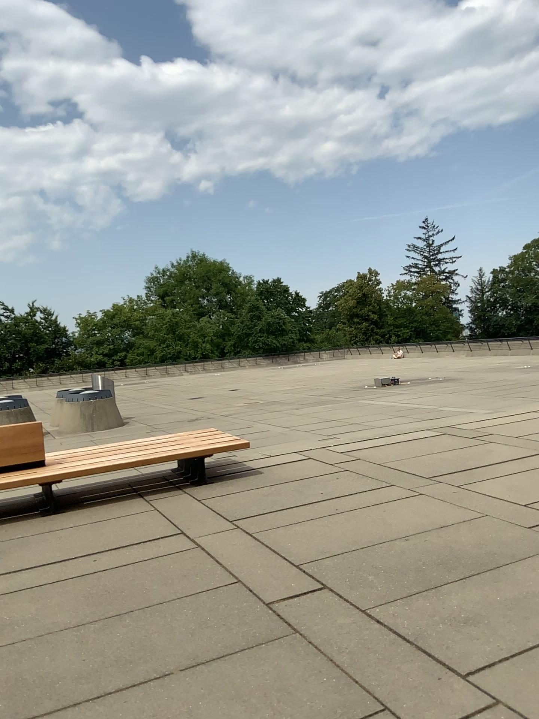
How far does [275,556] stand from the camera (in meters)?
4.05

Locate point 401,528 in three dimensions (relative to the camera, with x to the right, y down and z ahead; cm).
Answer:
(97, 127, 443)

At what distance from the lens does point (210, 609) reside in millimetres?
3332

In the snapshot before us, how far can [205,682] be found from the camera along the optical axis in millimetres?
2652

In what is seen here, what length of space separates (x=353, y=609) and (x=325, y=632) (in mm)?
276

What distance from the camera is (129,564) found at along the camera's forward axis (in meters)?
4.13

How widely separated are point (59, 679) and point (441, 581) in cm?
212

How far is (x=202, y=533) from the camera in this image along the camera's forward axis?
4637 mm

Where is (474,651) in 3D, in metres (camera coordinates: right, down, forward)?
(0.93, 1.35, 2.73)

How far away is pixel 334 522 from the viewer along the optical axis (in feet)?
15.2

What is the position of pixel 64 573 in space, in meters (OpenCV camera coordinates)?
(-1.41, 1.48, 4.09)

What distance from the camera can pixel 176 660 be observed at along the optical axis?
9.35 feet

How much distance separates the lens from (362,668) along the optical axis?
105 inches

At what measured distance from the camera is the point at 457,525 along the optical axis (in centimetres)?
441
